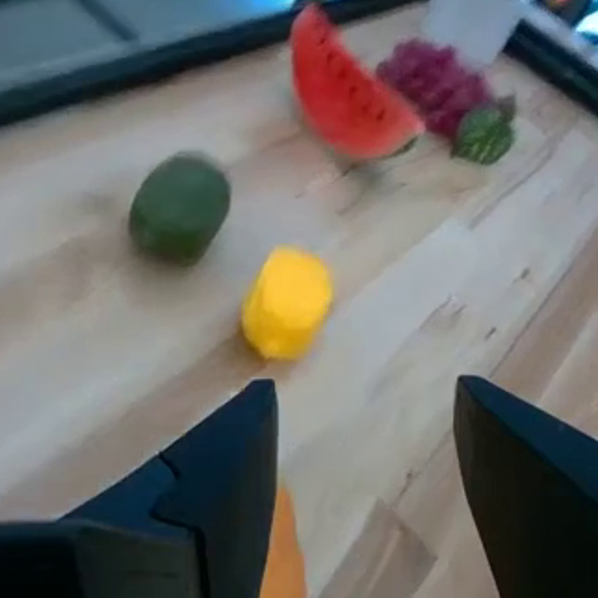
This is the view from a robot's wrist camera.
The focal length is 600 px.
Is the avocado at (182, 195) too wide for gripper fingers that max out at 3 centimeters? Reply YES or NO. YES
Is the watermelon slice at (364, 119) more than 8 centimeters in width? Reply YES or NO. NO
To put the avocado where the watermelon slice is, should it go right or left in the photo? right
